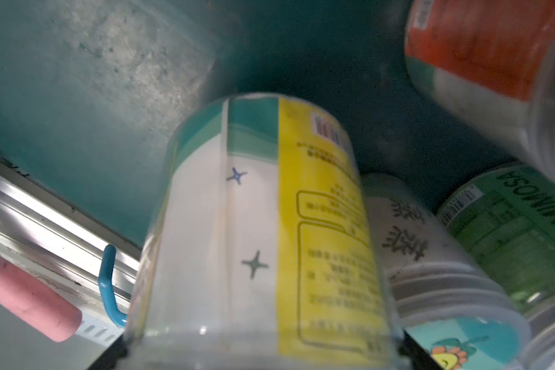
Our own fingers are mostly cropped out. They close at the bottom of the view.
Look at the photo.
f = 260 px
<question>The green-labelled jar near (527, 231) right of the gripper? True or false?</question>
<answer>true</answer>
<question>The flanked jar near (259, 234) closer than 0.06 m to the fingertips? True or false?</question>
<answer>true</answer>
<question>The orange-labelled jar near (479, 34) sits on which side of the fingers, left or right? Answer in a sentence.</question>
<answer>In the photo, the orange-labelled jar near (479, 34) is found to the right of the gripper.</answer>
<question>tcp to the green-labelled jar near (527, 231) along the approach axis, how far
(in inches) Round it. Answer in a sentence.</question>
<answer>The fingertips would draw even with the green-labelled jar near (527, 231) after a forward move of 2 in.</answer>
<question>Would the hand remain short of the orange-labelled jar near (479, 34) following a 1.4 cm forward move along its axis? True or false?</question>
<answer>true</answer>
